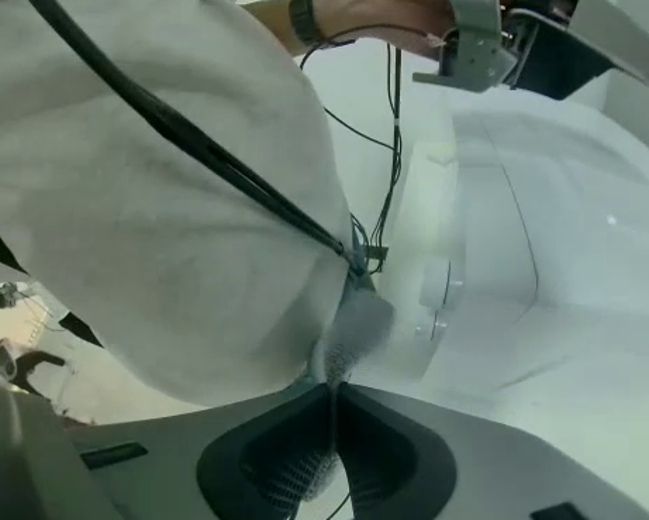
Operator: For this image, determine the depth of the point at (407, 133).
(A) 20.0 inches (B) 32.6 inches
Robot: (B)
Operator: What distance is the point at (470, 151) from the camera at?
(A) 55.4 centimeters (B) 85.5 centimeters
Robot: (A)
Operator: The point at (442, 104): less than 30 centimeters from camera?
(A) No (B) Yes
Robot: (A)
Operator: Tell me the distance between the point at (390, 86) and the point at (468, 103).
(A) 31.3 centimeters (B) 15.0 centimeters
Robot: (A)
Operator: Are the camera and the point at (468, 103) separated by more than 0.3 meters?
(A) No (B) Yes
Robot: (B)
